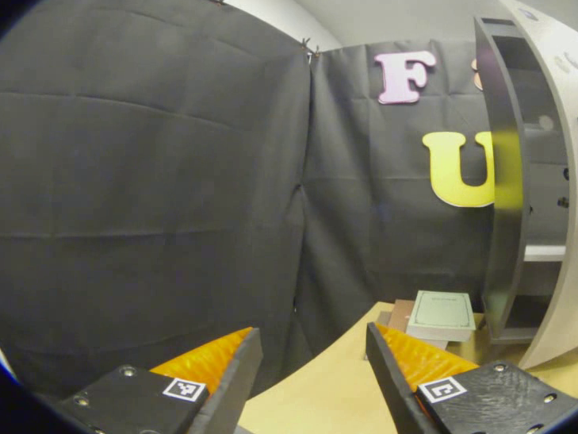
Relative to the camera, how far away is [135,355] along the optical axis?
1.782 ft

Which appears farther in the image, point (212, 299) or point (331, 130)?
point (331, 130)

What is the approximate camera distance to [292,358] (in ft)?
3.602

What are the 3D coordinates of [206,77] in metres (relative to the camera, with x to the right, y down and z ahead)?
(-0.299, -0.535, 0.717)

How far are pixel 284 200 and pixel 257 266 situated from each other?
32.7 centimetres

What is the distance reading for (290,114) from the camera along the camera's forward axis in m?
1.057

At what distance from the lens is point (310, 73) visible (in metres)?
1.160

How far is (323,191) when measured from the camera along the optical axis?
1.089 meters

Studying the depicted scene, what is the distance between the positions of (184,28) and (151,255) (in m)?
0.865

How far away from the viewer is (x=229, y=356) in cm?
11.4

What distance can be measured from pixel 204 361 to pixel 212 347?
0.053 feet

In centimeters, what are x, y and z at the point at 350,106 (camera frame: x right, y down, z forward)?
(27.2, -57.3, 103.4)

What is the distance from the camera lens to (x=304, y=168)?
44.62 inches

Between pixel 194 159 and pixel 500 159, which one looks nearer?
pixel 500 159

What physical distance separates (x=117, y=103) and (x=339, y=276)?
1.103 m

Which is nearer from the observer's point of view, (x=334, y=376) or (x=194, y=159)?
(x=334, y=376)

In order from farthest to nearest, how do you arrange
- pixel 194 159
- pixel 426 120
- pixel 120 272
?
pixel 426 120 > pixel 194 159 > pixel 120 272

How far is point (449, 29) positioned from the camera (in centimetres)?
143.6

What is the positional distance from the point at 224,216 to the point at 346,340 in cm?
58.5

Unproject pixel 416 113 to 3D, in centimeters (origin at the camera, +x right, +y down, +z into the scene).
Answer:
(53.0, -49.1, 88.4)

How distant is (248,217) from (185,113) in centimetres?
46.3

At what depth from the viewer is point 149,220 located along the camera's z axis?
24.64 inches

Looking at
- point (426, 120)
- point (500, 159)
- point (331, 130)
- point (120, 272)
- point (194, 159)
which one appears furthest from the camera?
point (331, 130)
